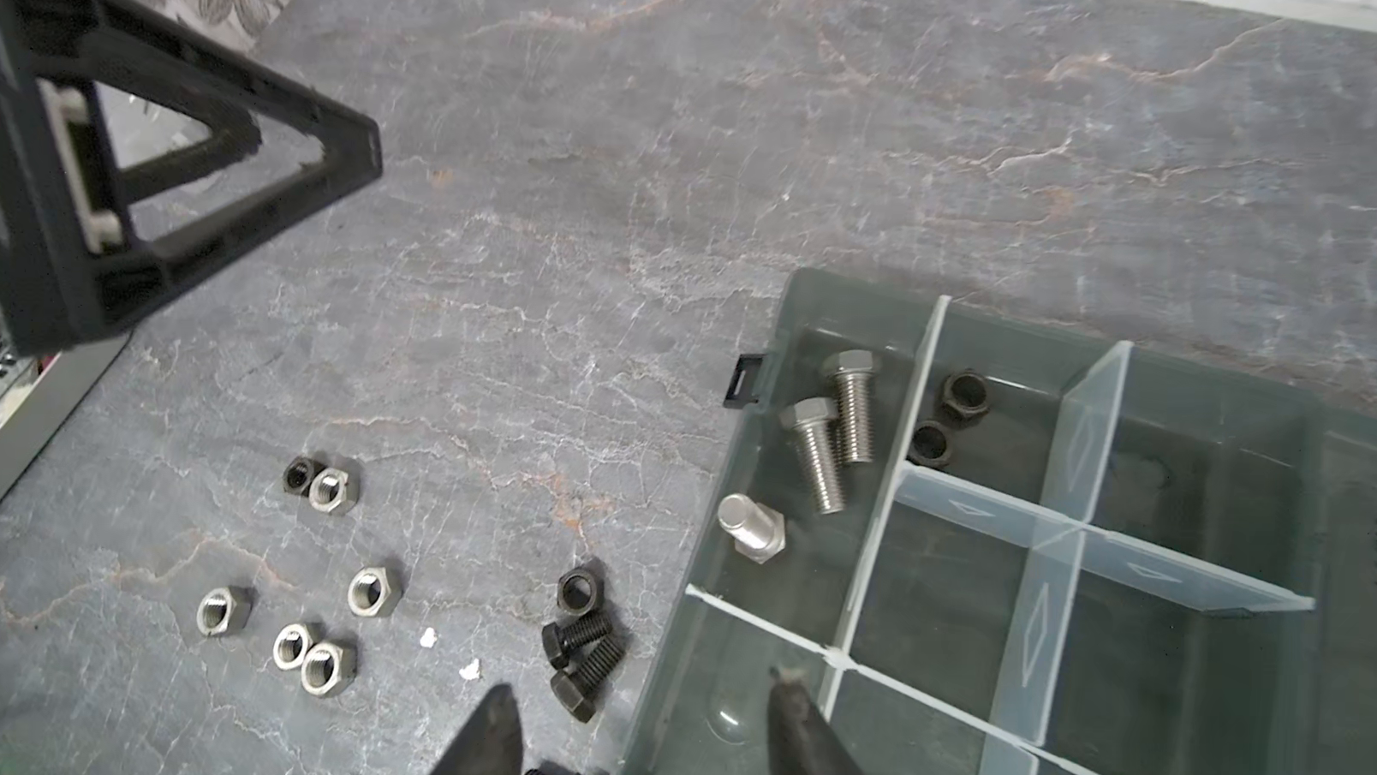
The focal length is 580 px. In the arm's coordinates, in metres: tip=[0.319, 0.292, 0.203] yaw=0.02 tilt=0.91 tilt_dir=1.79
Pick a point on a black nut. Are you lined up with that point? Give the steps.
Black nut: pixel (580, 587)
Going straight down, the gripper lands at: (734, 694)
Offset right in the picture ~ -0.075 m
Offset up in the picture ~ 0.045 m
Picture right, in the arm's axes = (cos(yaw), sin(yaw)) = (cos(0.02), sin(0.02)) = (1.000, 0.020)
Picture up, in the arm's axes = (-sin(yaw), cos(yaw)) = (-0.020, 1.000)
Move = offset right * picture right + offset up * picture up = -0.075 * (1.000, 0.020) + 0.045 * (-0.020, 1.000) = (-0.076, 0.043) m
New position = tip + move = (0.319, 0.292) + (-0.076, 0.043) = (0.243, 0.335) m
Distance to move = sqrt((-0.076)**2 + 0.043**2) = 0.087 m
Lined up (within 0.02 m)? 0.087 >= 0.02, so no
